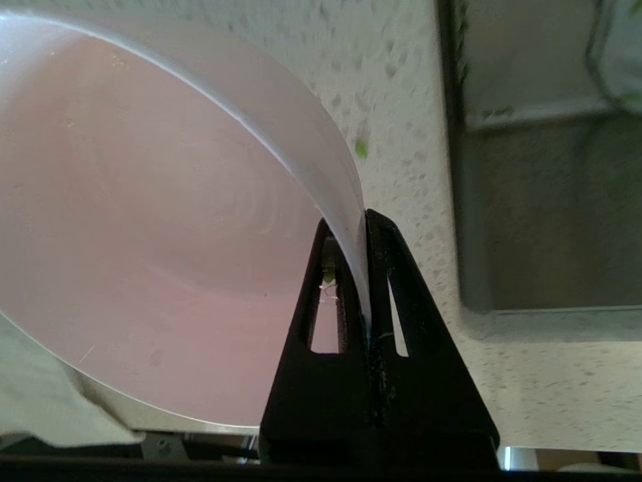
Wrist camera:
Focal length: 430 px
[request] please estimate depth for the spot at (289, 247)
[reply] 16.3 cm
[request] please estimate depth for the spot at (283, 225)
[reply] 16.0 cm
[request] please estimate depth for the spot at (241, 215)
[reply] 16.3 cm
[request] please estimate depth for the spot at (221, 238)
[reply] 16.9 cm
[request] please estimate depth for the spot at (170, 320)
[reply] 16.5 cm
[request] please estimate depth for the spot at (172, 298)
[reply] 16.9 cm
